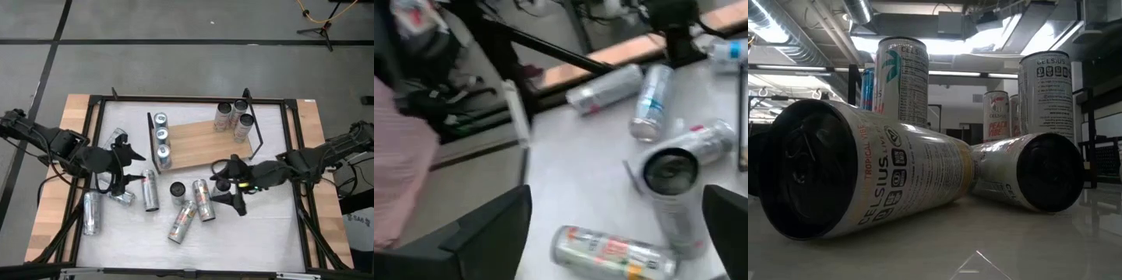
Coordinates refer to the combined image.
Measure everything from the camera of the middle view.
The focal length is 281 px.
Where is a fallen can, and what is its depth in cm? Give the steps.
Position in the image: (614, 253)
Edge pixels: (550, 247), (676, 277)
Apparent size = √((676 − 550)² + (277 − 247)²) = 130 px
Physical size ≈ 16.1 cm
Distance from the camera = focal length × physical size / apparent size = 281 × 16.1 / 130 = 34.8 cm
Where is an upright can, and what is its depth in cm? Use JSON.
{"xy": [676, 194], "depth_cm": 24.6}
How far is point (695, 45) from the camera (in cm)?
57.5
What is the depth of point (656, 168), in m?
0.270
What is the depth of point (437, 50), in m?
2.325
